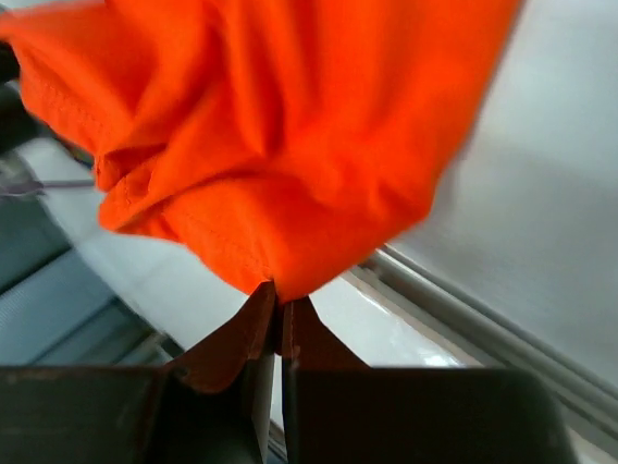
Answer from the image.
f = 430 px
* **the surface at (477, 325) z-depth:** 184mm
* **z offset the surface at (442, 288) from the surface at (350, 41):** 54mm
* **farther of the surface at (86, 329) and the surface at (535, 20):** the surface at (86, 329)
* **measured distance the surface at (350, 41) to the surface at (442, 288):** 109mm
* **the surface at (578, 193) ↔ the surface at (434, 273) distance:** 72mm
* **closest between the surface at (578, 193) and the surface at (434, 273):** the surface at (578, 193)
